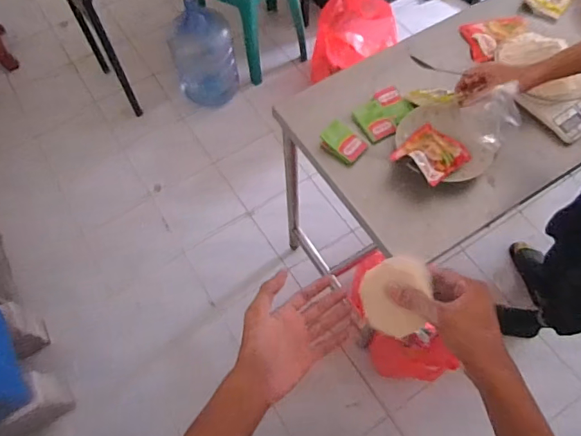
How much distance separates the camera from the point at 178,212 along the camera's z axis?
1828 mm

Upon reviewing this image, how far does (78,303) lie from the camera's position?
5.360 feet

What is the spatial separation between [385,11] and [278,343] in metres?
1.742

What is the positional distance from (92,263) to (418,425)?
51.36 inches

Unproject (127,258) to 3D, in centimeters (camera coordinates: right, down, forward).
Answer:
(-62.3, 15.4, 172.6)

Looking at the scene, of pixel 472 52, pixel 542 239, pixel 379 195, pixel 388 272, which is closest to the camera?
pixel 388 272

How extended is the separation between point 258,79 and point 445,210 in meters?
1.363

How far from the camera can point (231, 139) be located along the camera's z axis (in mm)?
1948

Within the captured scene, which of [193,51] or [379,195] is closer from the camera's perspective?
[379,195]

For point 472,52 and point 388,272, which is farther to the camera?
point 472,52

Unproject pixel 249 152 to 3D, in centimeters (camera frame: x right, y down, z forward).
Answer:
(-17.4, -27.8, 192.4)

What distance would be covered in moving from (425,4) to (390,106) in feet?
5.221

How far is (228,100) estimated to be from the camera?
2058 millimetres

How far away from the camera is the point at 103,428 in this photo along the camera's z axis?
150.1 centimetres

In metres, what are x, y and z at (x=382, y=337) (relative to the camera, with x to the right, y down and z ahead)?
(0.305, 0.399, 1.503)

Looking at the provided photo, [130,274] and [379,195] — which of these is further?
[130,274]

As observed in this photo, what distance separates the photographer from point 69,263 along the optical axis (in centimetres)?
175.4

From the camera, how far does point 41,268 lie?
174.6cm

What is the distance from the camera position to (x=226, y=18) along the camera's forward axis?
188.4 cm

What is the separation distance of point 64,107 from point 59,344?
112.4 cm

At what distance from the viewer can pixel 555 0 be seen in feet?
3.757

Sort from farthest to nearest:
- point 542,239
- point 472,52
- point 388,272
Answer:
1. point 542,239
2. point 472,52
3. point 388,272

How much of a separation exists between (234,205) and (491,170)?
1.106 metres
